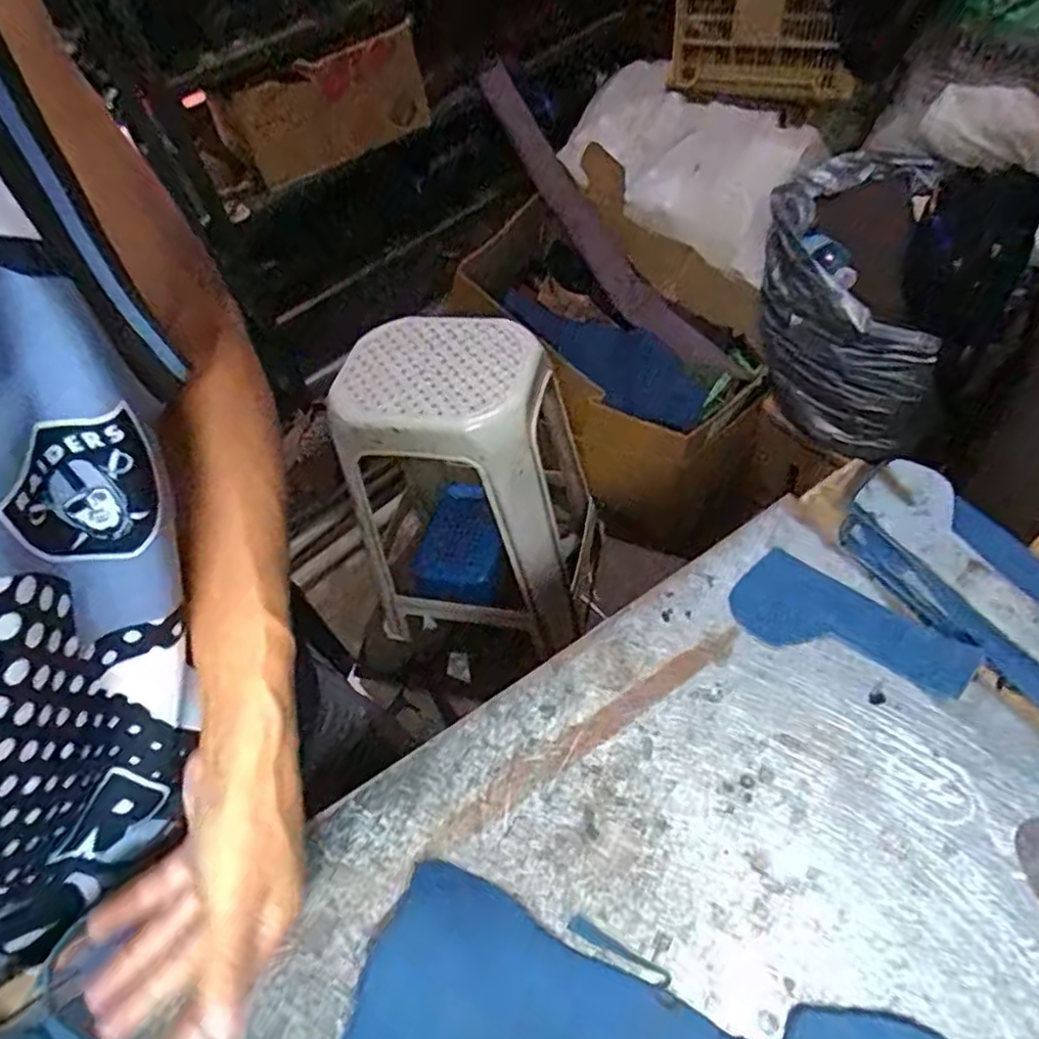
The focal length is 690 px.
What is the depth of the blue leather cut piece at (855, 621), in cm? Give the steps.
Endpoints: (739, 579), (962, 693)
Real size ≈ 15.8 cm
Apparent size = √((962 - 739)² + (693 - 579)²) = 250 px
Depth = focal length · real size / apparent size = 690 · 15.8 / 250 = 43.6 cm
